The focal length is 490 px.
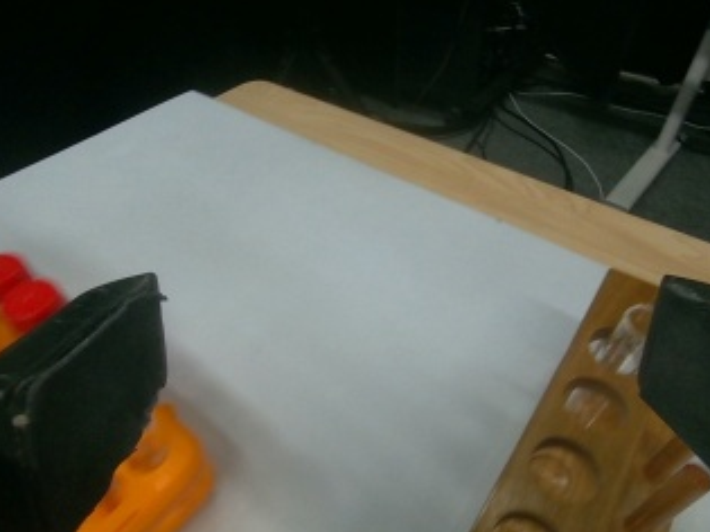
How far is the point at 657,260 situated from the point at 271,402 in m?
0.31

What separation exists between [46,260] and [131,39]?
36.22 inches

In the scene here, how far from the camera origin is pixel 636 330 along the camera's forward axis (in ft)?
0.57

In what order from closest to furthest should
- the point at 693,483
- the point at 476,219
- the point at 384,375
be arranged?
the point at 693,483
the point at 384,375
the point at 476,219

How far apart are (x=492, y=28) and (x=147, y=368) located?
1748 mm

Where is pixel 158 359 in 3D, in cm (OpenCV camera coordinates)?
(-3.3, 1.6, 8.3)

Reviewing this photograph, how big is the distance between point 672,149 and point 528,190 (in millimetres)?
1368

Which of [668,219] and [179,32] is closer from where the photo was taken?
[179,32]

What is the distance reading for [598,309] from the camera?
0.21 m

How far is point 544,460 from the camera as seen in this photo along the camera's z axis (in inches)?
6.54

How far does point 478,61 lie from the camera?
1.55 metres

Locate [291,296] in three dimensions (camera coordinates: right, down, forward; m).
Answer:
(-0.044, 0.021, 0.337)

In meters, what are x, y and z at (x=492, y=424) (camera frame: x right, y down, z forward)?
(0.074, 0.086, 0.265)

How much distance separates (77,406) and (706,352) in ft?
0.29

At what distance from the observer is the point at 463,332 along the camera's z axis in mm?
310

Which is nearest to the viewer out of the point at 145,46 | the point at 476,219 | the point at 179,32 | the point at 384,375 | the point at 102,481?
the point at 102,481

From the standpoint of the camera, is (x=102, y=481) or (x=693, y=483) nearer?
(x=102, y=481)

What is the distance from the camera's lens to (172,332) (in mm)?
319

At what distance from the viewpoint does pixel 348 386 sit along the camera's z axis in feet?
0.94

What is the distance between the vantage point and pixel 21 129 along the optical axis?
930mm

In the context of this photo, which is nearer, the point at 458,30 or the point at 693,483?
the point at 693,483

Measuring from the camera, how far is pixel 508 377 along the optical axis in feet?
0.94

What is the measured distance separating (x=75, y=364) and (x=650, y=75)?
7.295 feet
